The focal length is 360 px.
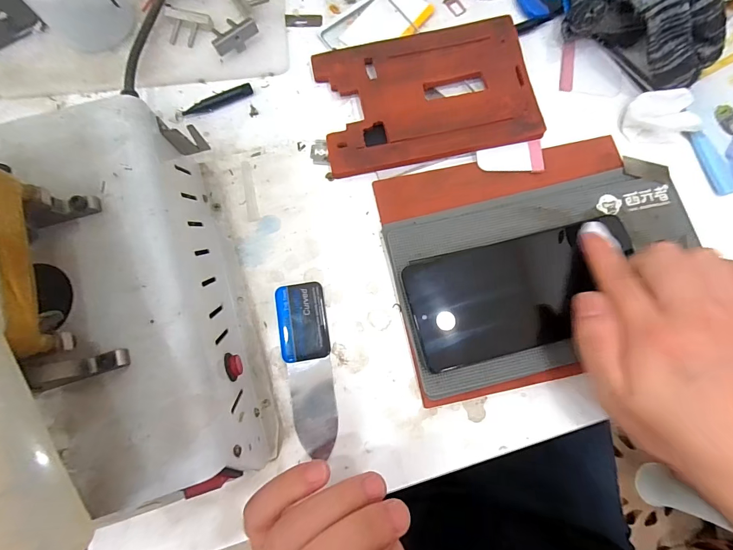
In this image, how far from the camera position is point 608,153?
279mm

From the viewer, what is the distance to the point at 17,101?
0.292 metres

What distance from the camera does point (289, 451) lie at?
0.242m

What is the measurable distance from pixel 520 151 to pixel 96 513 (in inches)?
13.21

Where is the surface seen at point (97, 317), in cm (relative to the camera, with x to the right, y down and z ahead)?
(-13.4, 2.1, 17.8)

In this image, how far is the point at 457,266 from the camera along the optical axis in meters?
0.256

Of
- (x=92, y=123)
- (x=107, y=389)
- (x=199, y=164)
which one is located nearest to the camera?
(x=107, y=389)

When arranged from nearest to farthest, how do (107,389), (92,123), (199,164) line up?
(107,389), (92,123), (199,164)

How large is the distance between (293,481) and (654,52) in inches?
14.89

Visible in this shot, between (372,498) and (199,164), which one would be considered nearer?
(372,498)

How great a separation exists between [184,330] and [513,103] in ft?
0.925

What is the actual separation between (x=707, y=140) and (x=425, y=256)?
9.55 inches

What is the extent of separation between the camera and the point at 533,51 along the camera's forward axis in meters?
0.309

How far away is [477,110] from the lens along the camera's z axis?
28.1 centimetres

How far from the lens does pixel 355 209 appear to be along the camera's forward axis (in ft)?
0.912

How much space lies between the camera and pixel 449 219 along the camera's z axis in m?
0.266

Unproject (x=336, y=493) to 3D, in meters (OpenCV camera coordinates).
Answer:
(-0.014, 0.104, 0.169)

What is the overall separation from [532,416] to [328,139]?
0.828ft

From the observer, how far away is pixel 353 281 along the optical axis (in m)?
0.267

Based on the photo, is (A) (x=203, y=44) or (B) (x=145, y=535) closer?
(B) (x=145, y=535)

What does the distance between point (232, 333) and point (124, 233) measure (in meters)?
0.096

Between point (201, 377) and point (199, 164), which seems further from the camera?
point (199, 164)

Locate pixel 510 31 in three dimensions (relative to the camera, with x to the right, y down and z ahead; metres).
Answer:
(0.118, -0.199, 0.291)
